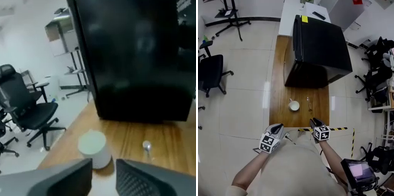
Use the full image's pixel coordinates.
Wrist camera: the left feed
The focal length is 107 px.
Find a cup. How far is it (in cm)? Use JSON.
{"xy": [93, 148], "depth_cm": 26.7}
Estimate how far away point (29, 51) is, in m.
2.669
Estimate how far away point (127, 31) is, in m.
0.251
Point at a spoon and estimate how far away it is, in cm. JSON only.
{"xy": [146, 147], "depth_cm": 32.3}
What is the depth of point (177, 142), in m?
0.315
